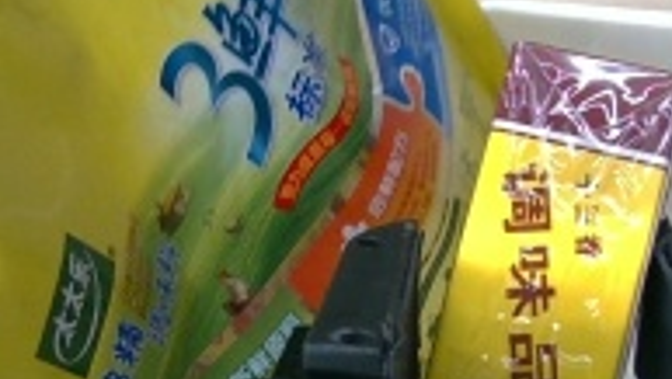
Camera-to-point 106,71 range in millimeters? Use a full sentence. Seen from the camera, point 106,71 lies at a depth of 115 millimeters.
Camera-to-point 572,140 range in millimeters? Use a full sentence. Seen from the camera, point 572,140 lies at a depth of 89 millimeters.
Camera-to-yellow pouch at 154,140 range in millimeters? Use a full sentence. Seen from the camera, the yellow pouch at 154,140 lies at a depth of 124 millimeters.
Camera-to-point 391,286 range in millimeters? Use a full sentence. Seen from the camera, point 391,286 lies at a depth of 83 millimeters.
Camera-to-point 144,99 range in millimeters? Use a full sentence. Seen from the camera, point 144,99 lies at a depth of 121 millimeters.
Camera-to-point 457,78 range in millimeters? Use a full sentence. Seen from the camera, point 457,78 lies at a depth of 193 millimeters.
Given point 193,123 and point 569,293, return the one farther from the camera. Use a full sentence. In terms of distance to the camera, between point 193,123 and point 569,293 the larger belongs to point 193,123.
